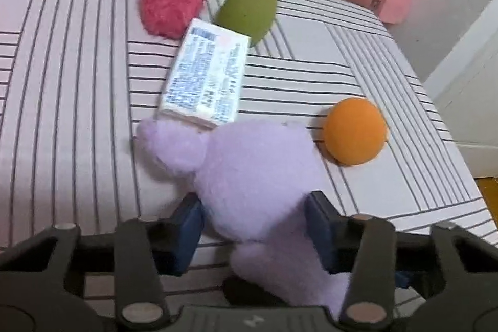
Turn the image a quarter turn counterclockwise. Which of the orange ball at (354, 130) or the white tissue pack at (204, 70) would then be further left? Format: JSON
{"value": "the white tissue pack"}
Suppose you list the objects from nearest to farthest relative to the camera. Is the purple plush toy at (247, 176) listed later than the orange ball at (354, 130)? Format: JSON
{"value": "no"}
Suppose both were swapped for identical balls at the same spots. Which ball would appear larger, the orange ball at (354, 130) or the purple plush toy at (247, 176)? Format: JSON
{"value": "the purple plush toy"}
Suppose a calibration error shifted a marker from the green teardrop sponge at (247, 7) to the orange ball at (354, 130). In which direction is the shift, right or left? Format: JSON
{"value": "right"}
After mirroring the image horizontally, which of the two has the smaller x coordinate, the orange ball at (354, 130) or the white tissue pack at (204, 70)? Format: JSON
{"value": "the orange ball"}
